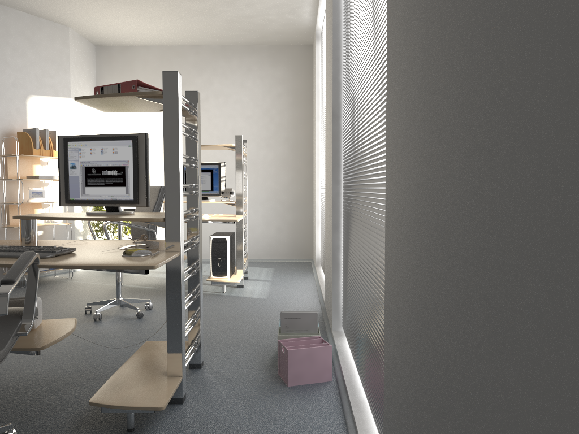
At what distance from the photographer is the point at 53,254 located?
7.06 feet

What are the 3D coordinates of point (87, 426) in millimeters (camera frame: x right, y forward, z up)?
(-872, 2163, -906)

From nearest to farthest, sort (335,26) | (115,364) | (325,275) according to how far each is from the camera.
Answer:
1. (115,364)
2. (335,26)
3. (325,275)

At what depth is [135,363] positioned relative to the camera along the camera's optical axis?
256 centimetres

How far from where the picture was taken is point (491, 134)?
0.64 m

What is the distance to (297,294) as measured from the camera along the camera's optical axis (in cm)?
484

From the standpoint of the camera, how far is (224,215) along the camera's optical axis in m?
5.42

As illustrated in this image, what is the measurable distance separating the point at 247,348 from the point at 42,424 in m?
1.30

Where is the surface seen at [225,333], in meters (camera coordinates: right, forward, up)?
(-0.45, 3.54, -0.83)

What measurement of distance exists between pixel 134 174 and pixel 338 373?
4.94 ft

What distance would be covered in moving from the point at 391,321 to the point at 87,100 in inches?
74.7

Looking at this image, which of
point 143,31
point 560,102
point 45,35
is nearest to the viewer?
point 560,102

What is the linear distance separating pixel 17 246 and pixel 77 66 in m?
4.72

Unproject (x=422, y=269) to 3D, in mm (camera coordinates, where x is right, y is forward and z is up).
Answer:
(261, 984, -103)

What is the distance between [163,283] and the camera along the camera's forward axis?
543cm

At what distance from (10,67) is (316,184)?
3.66 meters

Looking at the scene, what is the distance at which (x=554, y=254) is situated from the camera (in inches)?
19.0

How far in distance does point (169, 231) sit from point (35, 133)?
3.85 metres

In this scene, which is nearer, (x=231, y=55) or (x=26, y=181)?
(x=26, y=181)

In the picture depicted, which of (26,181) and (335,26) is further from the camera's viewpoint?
(26,181)

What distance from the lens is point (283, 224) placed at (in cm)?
701

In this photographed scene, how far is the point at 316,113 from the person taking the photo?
6128 millimetres

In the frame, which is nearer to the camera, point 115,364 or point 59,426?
point 59,426
